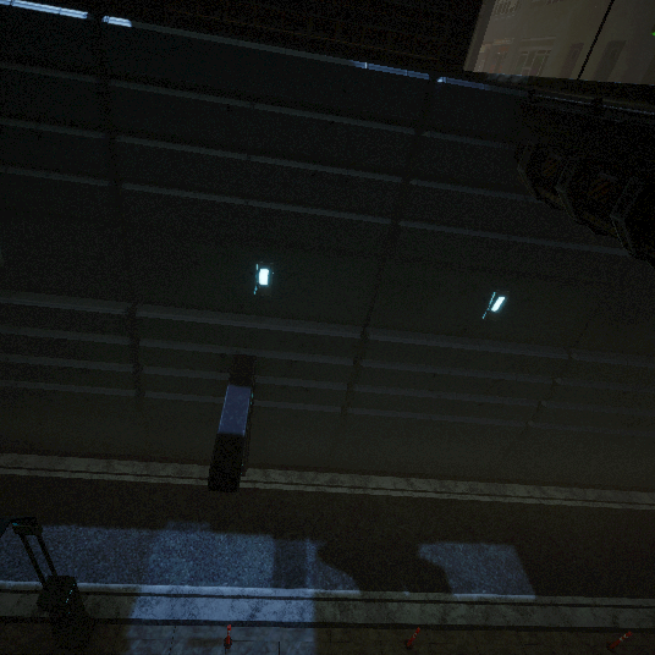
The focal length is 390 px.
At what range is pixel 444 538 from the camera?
12.7 m

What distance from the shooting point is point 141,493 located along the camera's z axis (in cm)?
1205

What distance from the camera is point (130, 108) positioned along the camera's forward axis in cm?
695

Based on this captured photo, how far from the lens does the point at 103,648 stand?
9.08 meters

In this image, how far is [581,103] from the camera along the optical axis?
5930 mm

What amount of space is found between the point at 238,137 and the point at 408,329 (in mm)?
6308

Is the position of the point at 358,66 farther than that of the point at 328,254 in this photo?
No

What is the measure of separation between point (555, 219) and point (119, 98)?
367 inches

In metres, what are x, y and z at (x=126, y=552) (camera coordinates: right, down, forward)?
(-5.42, 6.02, 10.70)

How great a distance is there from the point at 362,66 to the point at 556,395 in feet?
34.8

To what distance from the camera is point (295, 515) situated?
12387mm

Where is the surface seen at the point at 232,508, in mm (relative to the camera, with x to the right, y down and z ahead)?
(-2913, 5498, 12185)

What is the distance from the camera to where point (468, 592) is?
37.9 ft

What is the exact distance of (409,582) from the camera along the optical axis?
451 inches

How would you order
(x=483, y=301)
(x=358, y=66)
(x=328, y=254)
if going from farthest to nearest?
(x=483, y=301)
(x=328, y=254)
(x=358, y=66)

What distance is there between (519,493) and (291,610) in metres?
8.92

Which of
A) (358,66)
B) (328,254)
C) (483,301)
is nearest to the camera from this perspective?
(358,66)

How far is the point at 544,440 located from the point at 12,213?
52.9ft

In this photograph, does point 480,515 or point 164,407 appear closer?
point 164,407

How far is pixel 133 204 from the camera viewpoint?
798 centimetres

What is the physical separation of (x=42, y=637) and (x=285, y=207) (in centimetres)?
1108

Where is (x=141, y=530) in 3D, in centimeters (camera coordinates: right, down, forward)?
(-527, 570, 1120)

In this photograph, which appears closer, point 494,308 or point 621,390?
point 494,308
